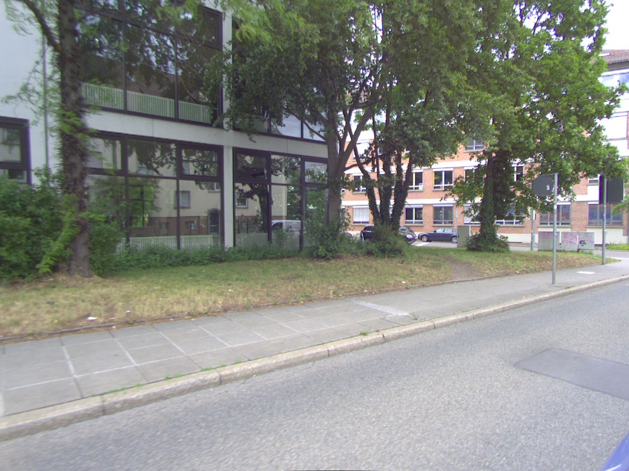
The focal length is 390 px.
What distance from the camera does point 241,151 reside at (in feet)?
42.6

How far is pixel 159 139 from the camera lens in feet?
37.5

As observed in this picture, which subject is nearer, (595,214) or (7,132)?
(7,132)

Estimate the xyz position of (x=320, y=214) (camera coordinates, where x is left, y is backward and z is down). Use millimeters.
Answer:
(-204, -12495, -639)

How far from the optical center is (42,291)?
631cm

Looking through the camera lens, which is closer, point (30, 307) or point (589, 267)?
point (30, 307)

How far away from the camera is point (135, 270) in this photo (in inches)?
381

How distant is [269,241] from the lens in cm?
1343

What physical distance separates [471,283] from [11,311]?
918cm

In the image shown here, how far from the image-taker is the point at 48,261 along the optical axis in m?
6.50

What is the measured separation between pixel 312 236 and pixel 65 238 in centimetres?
715

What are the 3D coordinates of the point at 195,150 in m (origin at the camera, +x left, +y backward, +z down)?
(3.95, -13.29, -2.74)

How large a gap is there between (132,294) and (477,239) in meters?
16.4

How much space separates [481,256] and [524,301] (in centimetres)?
730

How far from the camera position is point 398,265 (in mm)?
11038

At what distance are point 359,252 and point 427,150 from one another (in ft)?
14.2

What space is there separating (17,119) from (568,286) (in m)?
14.0

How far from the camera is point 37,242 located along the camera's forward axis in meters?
7.11

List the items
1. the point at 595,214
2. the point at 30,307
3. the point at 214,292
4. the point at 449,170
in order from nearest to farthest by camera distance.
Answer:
1. the point at 30,307
2. the point at 214,292
3. the point at 595,214
4. the point at 449,170

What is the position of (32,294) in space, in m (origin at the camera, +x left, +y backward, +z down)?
(4.22, -6.10, 0.86)

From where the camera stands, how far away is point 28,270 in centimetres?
711

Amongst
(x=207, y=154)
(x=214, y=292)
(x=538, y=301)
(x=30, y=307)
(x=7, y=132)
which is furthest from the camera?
(x=207, y=154)
